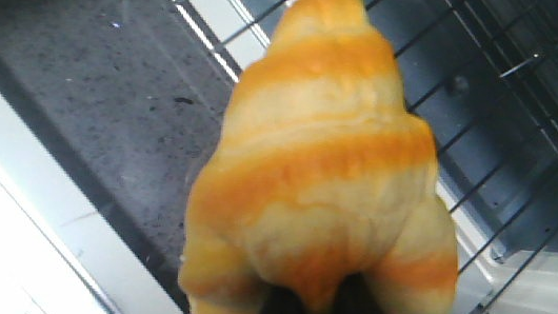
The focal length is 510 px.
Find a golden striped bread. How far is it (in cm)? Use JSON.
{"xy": [314, 192], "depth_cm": 10.6}
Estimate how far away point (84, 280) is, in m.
0.211
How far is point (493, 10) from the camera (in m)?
0.297
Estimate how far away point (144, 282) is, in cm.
21.8
